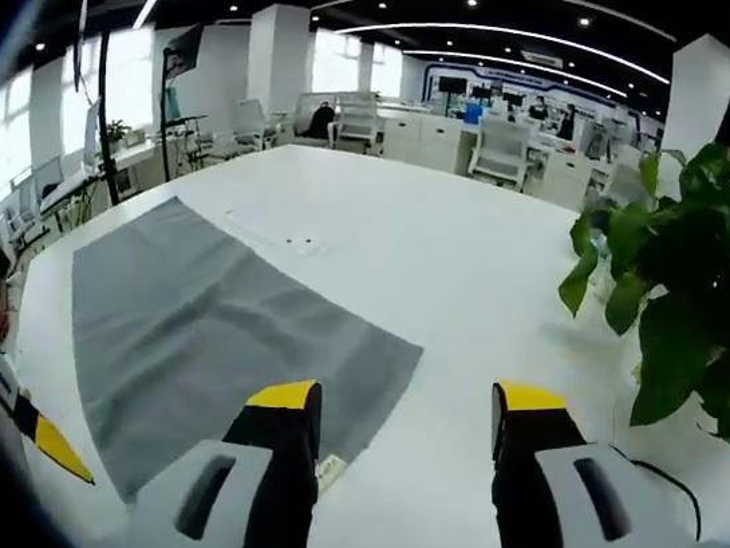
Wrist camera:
[request] Which sits further from the lens, the spot at pixel <280, 138> or the spot at pixel <560, 237>?
[reply] The spot at pixel <280, 138> is the more distant one.
[request] Which sits further from the lens, the spot at pixel <202, 375> or the spot at pixel <308, 160>?
[reply] The spot at pixel <308, 160> is the more distant one.
[request] Which sits further from the lens, the spot at pixel <257, 44> or the spot at pixel <334, 307>?
[reply] The spot at pixel <257, 44> is the more distant one.
